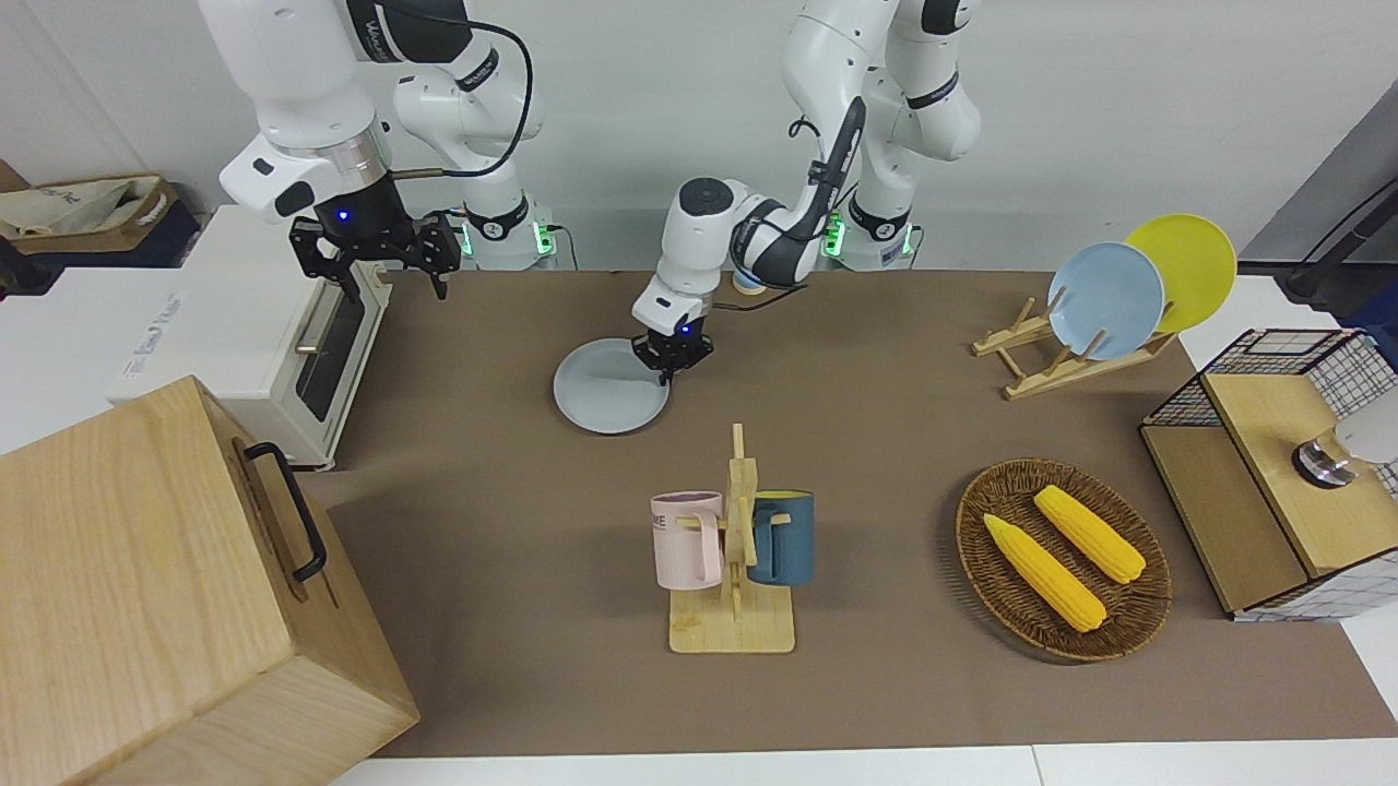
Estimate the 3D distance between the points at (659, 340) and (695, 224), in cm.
22.7
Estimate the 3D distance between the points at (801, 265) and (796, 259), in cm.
1.5
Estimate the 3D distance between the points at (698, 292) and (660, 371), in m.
0.206
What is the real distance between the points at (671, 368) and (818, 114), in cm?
42.9
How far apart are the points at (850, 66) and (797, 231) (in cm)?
20.7
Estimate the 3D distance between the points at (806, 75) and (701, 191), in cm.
19.3
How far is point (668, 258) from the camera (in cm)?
87.7
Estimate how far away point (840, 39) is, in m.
0.809
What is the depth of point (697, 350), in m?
1.049
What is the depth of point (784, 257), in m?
0.870
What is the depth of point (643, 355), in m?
1.023
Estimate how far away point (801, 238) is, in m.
0.867
